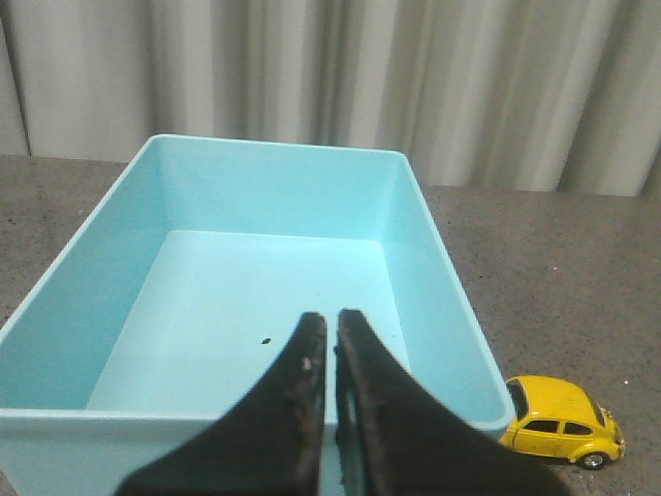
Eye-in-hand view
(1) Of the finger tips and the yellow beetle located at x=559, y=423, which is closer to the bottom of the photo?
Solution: the yellow beetle located at x=559, y=423
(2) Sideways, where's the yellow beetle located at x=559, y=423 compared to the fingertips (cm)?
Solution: right 14.4 centimeters
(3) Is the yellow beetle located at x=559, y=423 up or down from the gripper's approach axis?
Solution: down
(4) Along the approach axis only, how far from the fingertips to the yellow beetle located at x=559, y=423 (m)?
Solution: ~0.156 meters
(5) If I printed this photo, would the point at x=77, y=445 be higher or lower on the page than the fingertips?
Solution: lower
